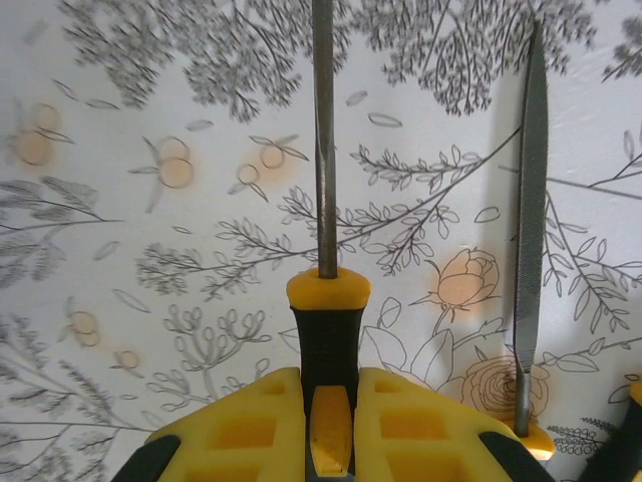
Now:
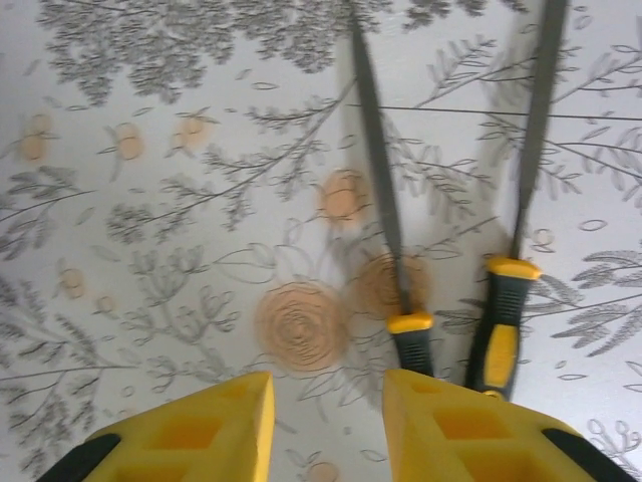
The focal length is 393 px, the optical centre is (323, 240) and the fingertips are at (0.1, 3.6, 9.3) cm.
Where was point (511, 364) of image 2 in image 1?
out of view
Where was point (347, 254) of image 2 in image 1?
[454, 349]
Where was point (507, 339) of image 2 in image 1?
out of view
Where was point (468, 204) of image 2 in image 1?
[625, 315]
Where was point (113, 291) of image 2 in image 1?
[140, 346]
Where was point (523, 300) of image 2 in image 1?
out of view
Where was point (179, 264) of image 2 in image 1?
[230, 329]
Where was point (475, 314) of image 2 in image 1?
[597, 436]
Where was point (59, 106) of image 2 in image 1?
[75, 98]
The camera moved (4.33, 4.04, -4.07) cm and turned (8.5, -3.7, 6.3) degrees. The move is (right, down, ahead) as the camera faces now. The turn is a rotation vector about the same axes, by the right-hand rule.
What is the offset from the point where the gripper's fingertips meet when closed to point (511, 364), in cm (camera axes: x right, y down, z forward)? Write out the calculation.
In image 1: out of view, so can't triangulate
Depth ≈ 13.4 cm
Right of the camera = (x − centre x) × depth / focal length = (511 − 323) × 13.4 / 393 = 6.4 cm
Down from the camera = (y − centre y) × depth / focal length = (364 − 240) × 13.4 / 393 = 4.2 cm
Offset = (right, down, depth) − fingertips = (6.4, 4.2, 13.4) − (0.1, 3.6, 9.3) = (6.3, 0.6, 4.1) cm
Between the fingers? no
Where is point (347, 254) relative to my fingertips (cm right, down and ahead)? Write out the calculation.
In image 1: (454, 349)
Lens distortion: small
With the camera's turn undone = (454, 349) rotated by (-8.5, 3.7, -6.3) degrees = (506, 401)
Disparity in x = 506 − 347 = 159 px
Pixels from centre = 506 − 323 = 183 px
Depth = (focal length × move right − pixels from centre × move ahead) / disparity = (393 × 4.33 − 183 × (-4.07)) / 159 = (1701.69 − (-744.81)) / 159 = 2446.5 / 159 = 15.4 cm
Right of the camera = (x − centre x) × depth / focal length = (347 − 323) × 15.4 / 393 = 0.9 cm
Down from the camera = (y − centre y) × depth / focal length = (254 − 240) × 15.4 / 393 = 0.5 cm
Offset = (right, down, depth) − fingertips = (0.9, 0.5, 15.4) − (0.1, 3.6, 9.3) = (0.8, -3.1, 6.1) cm
Between the fingers? no
